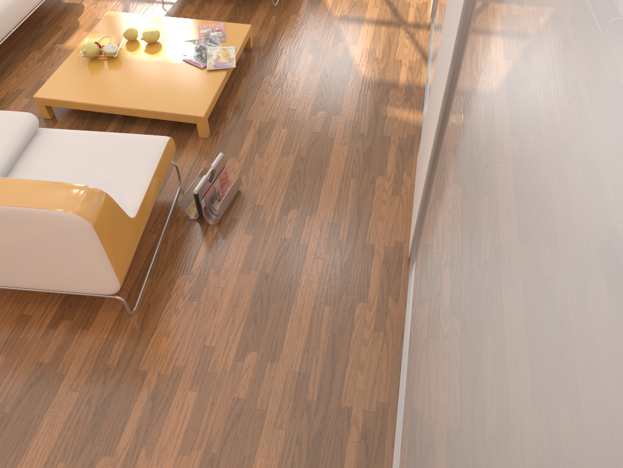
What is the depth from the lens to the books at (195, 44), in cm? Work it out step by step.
Edge pixels: (182, 49), (218, 39)
Real size across the view ≈ 23.6 cm
Size in the image = √((218 − 182)² + (49 − 39)²) = 37 px
Focal length ≈ 540 px
Distance from the camera = focal length × real size / size in the image = 540 × 23.6 / 37 = 344.4 cm
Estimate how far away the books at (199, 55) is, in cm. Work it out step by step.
Edge pixels: (210, 38), (192, 65)
Real size across the view ≈ 19.6 cm
Size in the image = √((210 − 192)² + (65 − 38)²) = 32 px
Distance from the camera = focal length × real size / size in the image = 540 × 19.6 / 32 = 330.8 cm
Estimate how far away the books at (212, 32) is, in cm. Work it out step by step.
Edge pixels: (198, 32), (225, 32)
Real size across the view ≈ 17.1 cm
Size in the image = 225 − 198 = 27 px
Distance from the camera = focal length × real size / size in the image = 540 × 17.1 / 27 = 342.0 cm
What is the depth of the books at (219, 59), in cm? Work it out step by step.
Edge pixels: (206, 58), (235, 58)
Real size across the view ≈ 17.1 cm
Size in the image = 235 − 206 = 29 px
Distance from the camera = focal length × real size / size in the image = 540 × 17.1 / 29 = 318.4 cm
